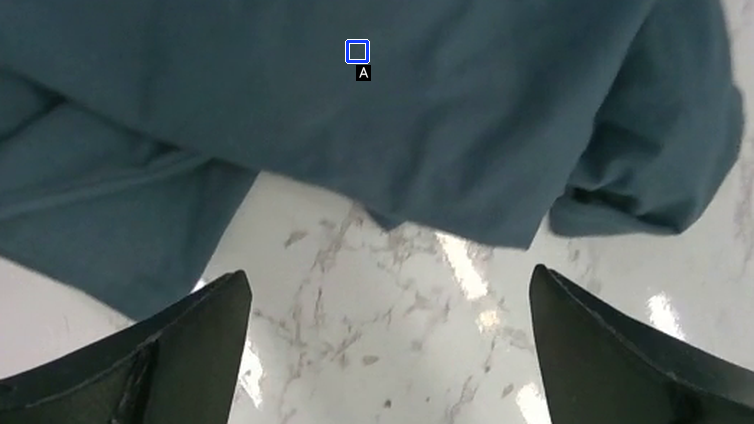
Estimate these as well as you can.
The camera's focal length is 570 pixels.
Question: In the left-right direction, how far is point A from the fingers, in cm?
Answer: 1.7 centimeters left

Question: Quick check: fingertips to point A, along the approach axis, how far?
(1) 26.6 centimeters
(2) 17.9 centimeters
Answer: 2

